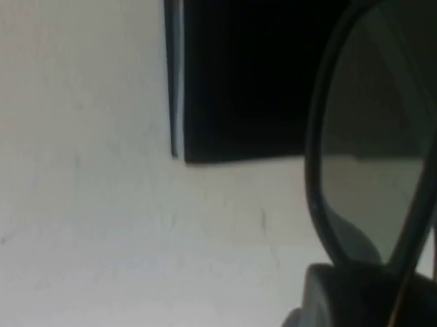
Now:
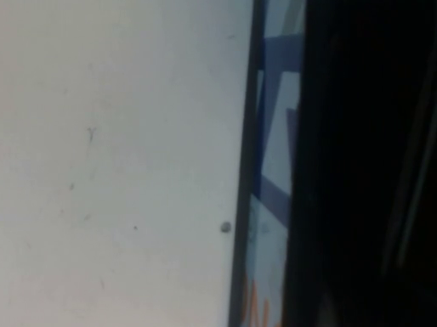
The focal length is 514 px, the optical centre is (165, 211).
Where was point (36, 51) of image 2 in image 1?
out of view
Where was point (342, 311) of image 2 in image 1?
on the gripper
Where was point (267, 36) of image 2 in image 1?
out of view
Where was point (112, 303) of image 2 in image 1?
[79, 21]
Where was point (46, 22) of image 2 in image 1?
out of view
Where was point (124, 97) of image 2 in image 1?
out of view
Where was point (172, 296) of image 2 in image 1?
[122, 13]
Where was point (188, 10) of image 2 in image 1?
out of view
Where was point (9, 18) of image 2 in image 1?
out of view
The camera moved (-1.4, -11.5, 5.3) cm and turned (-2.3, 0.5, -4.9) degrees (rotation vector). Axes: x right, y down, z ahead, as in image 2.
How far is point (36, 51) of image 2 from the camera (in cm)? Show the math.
Same point in image 1: out of view, so can't triangulate
Estimated depth ≈ 13.4 cm
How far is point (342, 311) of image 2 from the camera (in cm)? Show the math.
Same point in image 1: it moves with the camera, so can't triangulate
Estimated depth ≈ 9.3 cm
